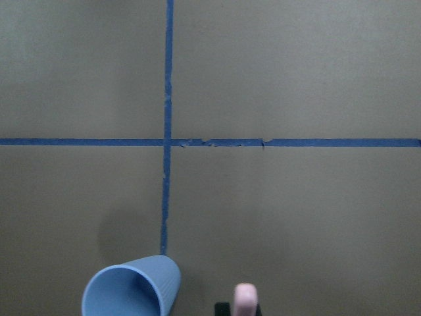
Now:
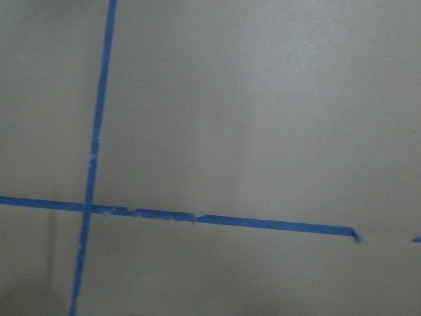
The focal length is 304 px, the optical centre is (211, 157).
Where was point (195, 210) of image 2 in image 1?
[264, 136]
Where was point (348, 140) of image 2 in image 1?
[408, 56]
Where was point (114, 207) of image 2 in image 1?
[191, 139]
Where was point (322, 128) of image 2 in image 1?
[381, 47]
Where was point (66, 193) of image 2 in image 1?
[148, 131]
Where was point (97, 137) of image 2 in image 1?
[170, 80]
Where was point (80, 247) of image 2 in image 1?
[164, 177]
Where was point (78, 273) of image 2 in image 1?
[164, 199]
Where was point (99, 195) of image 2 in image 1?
[176, 131]
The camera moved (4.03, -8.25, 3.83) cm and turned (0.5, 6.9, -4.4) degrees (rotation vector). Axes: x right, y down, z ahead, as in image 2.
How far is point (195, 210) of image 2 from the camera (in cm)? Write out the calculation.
Match in image 1: (264, 136)
Lens distortion: small
Corrected for the turn = (264, 136) rotated by (-0.5, -6.9, 4.4) degrees = (228, 142)
Disparity in y = 142 - 210 = -68 px
Pixels from centre = 142 - 157 = -15 px
Depth = (focal length * move down - pixels from centre * move ahead) / disparity = (304 * (-8.25) - (-15) * 3.83) / (-68) = (-2508 - (-57.45)) / (-68) = -2450.55 / (-68) = 36.0 cm
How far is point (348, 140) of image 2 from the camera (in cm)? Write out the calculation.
Match in image 1: (408, 56)
Lens distortion: small
Corrected for the turn = (408, 56) rotated by (-0.5, -6.9, 4.4) degrees = (366, 79)
Disparity in y = 79 - 140 = -61 px
Pixels from centre = 79 - 157 = -78 px
Depth = (focal length * move down - pixels from centre * move ahead) / disparity = (304 * (-8.25) - (-78) * 3.83) / (-61) = (-2508 - (-298.74)) / (-61) = -2209.26 / (-61) = 36.2 cm
